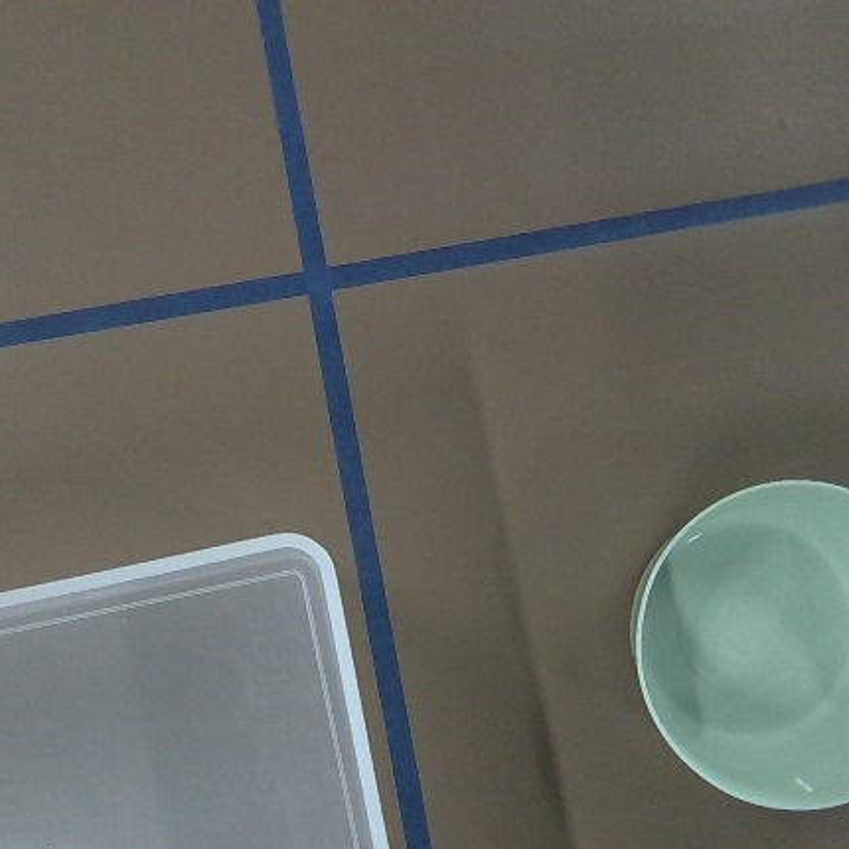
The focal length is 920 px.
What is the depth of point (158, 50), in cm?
37.7
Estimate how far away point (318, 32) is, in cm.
37.9
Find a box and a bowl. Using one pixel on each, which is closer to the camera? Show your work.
Box: at (316, 571), depth ≈ 28.5 cm
Bowl: at (794, 646), depth ≈ 37.1 cm
Comparison: 28.5 < 37.1
Closer: box
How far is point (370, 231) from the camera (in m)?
0.377
